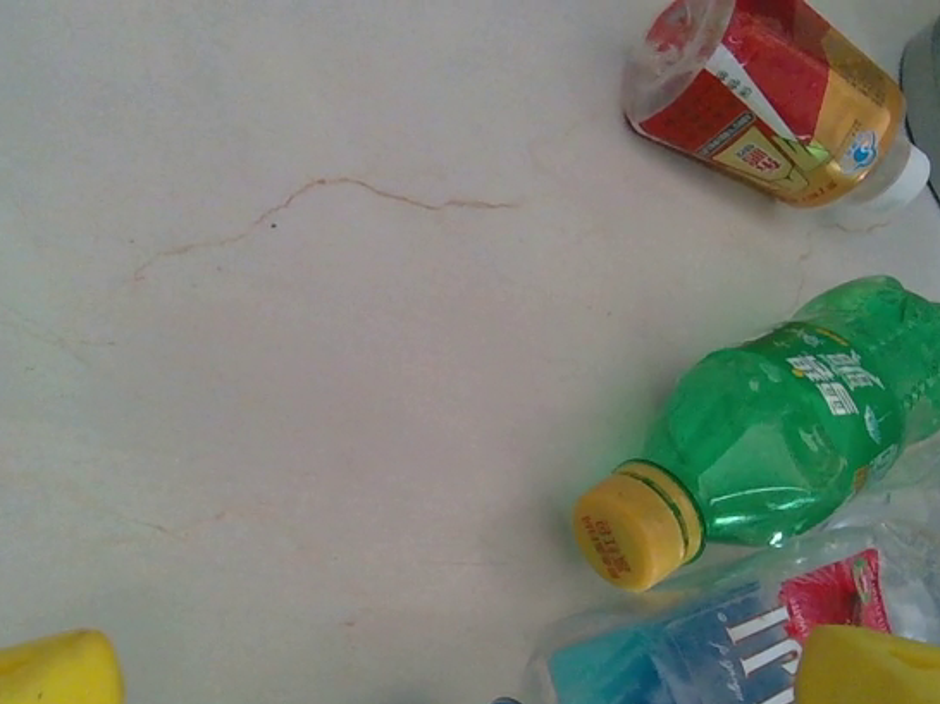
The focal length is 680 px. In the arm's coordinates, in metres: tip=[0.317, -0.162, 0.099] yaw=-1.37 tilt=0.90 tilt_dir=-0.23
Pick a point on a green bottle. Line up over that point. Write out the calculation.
Green bottle: pixel (785, 420)
Where the gripper would land: (299, 662)
Gap right in the image ≈ 0.115 m
Gap up in the image ≈ 0.060 m
Image right, in the arm's axes = (cos(yaw), sin(yaw)) = (cos(-1.37), sin(-1.37)) = (0.199, -0.980)
Image up, in the arm's axes = (-sin(yaw), cos(yaw)) = (0.980, 0.199)
Move = gap right × image right + gap up × image up = 0.115 × (0.199, -0.980) + 0.060 × (0.980, 0.199) = (0.082, -0.101) m
Goal = tip + move = (0.317, -0.162) + (0.082, -0.101) = (0.399, -0.263) m
Length of the move = √(0.082² + (-0.101)²) = 0.130 m
Lined up already (within 0.02 m)? 0.130 ≥ 0.02, so no
